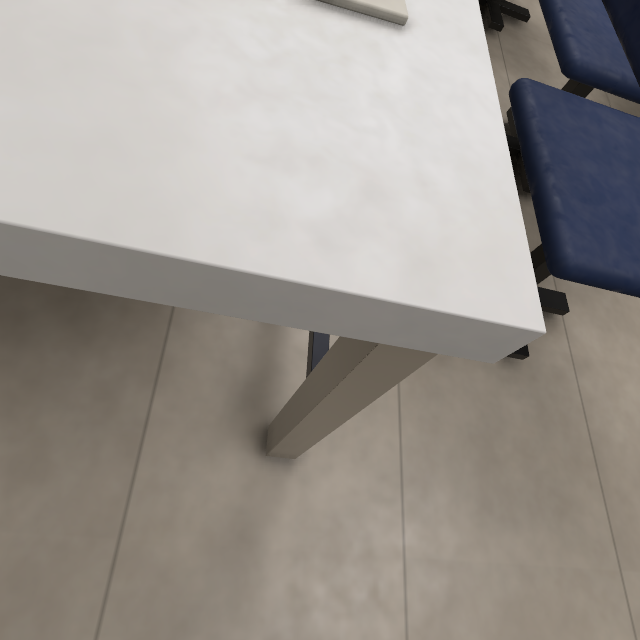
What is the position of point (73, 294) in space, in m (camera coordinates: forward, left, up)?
(1.056, 0.574, 0.059)

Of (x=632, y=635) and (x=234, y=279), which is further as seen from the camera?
(x=632, y=635)

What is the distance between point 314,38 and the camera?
17.44 inches

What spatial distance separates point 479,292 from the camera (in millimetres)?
357

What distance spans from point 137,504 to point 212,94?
2.688 feet

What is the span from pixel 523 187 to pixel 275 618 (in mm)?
1580

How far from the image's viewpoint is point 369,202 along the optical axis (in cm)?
36.6

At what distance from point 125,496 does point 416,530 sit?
0.640m

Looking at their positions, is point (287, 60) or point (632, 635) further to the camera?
point (632, 635)

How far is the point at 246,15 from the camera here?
16.84 inches

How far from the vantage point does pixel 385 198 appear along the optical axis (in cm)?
37.3

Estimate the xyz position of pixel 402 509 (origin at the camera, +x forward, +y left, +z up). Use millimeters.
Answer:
(1057, -192, -441)

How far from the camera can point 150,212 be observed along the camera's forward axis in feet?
0.992

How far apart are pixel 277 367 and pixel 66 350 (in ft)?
1.548

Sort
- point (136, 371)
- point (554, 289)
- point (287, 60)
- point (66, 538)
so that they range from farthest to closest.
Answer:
1. point (554, 289)
2. point (136, 371)
3. point (66, 538)
4. point (287, 60)

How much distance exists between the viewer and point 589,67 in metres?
1.208

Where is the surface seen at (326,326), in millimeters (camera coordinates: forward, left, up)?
(368, -5, -5)

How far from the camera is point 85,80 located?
0.336m

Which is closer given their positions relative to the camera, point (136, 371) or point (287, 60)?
point (287, 60)

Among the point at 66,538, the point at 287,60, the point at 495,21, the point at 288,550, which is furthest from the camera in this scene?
the point at 495,21

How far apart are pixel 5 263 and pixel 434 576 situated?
104.2 cm

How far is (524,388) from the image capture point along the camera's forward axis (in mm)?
1317

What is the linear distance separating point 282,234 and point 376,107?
7.31 inches
